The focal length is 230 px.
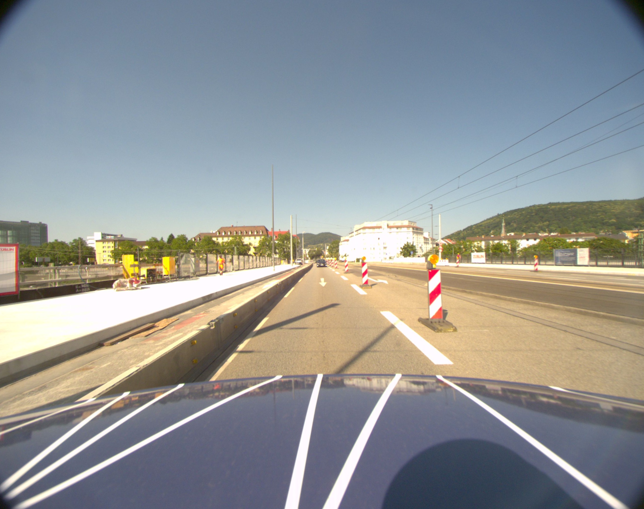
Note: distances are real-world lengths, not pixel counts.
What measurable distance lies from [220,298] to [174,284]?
5.62 meters

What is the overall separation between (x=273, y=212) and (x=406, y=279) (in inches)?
686

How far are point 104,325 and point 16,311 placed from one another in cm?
424

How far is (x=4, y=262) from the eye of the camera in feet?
25.0

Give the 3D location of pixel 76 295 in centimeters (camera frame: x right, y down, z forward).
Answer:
(-1066, 179, 995)

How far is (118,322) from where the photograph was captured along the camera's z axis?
570 cm

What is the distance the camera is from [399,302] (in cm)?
795

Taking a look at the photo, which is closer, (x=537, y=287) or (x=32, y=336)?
(x=32, y=336)

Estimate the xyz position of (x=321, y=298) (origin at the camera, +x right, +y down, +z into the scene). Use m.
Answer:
(-0.04, 1.74, 9.09)

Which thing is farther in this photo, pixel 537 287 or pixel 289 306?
pixel 537 287

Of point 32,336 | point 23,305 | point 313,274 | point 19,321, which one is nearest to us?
point 32,336

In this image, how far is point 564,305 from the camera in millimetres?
6213

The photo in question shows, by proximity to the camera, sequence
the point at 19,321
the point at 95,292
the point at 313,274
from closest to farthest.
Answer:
1. the point at 19,321
2. the point at 95,292
3. the point at 313,274

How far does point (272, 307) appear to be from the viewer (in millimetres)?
7820

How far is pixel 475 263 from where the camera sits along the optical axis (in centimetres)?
4104

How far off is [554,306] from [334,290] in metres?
7.67

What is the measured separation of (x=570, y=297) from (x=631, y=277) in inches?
616

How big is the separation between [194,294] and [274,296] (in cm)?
388

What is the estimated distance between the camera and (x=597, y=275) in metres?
18.0

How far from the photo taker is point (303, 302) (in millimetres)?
8458

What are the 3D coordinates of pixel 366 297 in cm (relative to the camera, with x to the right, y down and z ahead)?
(173, 169, 908)

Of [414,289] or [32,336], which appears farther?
[414,289]

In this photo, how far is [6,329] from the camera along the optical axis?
16.8 ft
